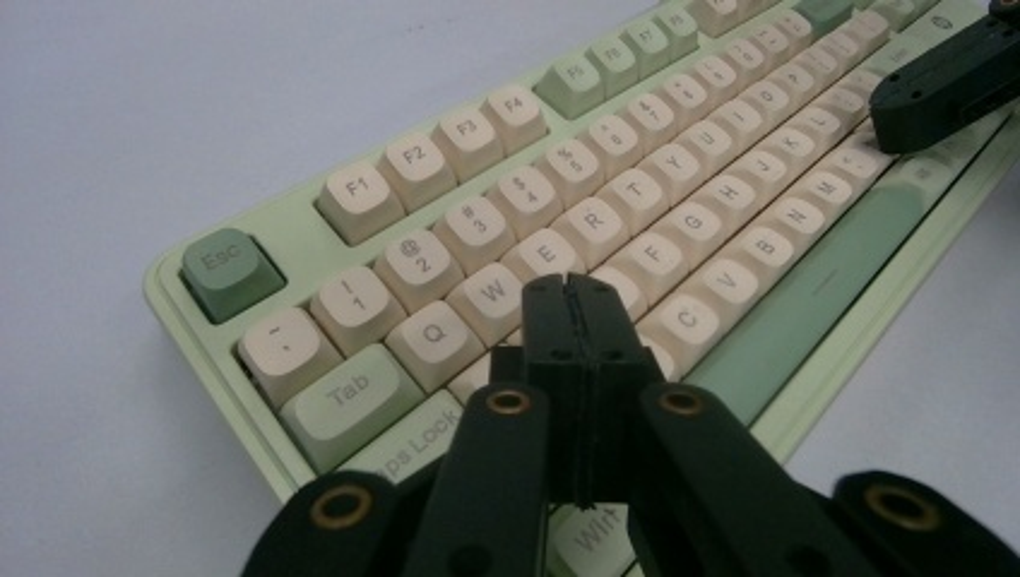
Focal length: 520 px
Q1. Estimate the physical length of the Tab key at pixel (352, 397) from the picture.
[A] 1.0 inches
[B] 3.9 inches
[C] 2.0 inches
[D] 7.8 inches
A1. A

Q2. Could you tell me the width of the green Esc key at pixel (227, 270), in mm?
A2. 19 millimetres

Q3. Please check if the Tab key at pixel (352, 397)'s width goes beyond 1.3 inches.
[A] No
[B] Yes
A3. A

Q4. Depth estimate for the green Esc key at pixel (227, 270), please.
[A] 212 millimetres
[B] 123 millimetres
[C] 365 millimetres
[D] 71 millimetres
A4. B

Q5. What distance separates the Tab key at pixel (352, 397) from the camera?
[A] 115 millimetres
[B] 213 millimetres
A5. A

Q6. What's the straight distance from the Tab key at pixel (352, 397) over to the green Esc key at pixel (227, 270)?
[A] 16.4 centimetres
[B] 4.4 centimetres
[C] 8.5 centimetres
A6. B

